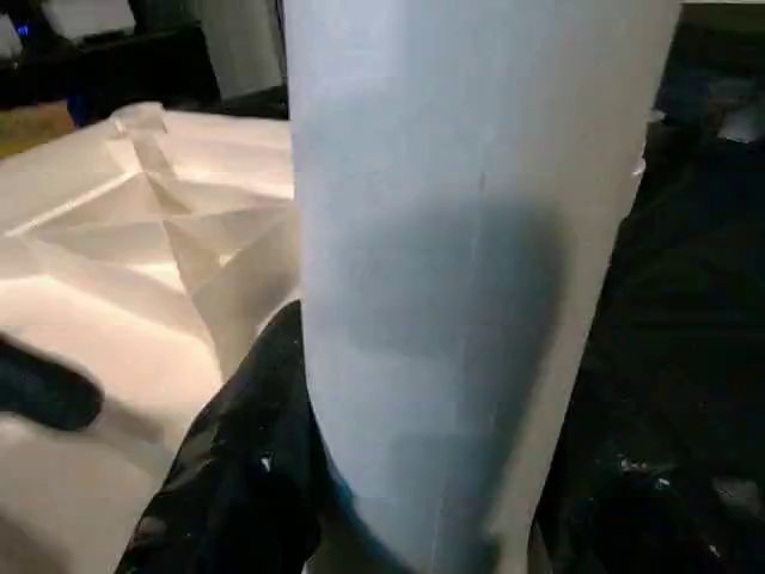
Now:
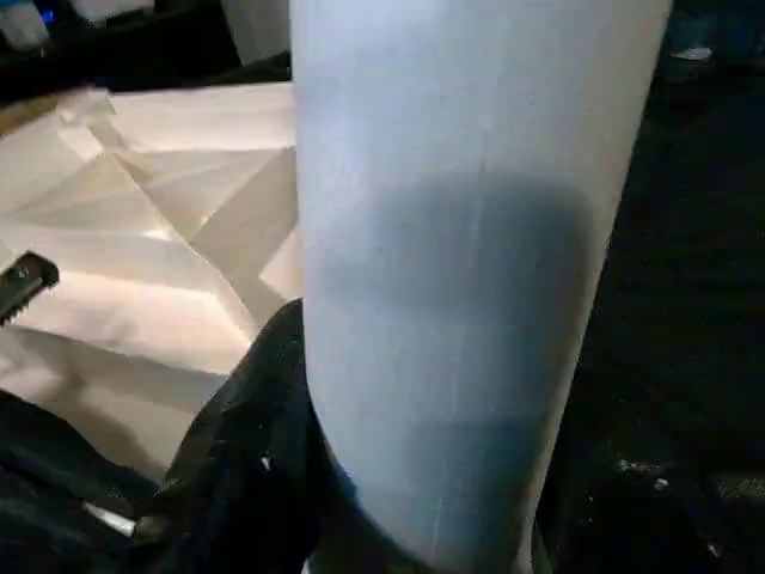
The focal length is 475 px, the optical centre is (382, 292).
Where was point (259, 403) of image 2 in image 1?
on the gripper
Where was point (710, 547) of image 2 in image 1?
on the gripper
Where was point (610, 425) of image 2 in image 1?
on the gripper
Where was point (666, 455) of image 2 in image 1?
on the gripper
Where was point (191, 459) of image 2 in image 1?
on the gripper
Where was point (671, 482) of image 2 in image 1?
on the gripper
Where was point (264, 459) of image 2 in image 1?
on the gripper
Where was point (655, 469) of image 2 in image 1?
on the gripper
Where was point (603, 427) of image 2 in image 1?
on the gripper
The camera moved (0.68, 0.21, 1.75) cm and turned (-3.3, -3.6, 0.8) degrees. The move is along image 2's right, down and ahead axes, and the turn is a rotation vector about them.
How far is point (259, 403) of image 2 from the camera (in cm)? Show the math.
Match in image 1: it moves with the camera, so can't triangulate
Depth: about 6.9 cm
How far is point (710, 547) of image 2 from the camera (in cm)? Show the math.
Match in image 1: it moves with the camera, so can't triangulate
Depth: about 5.3 cm
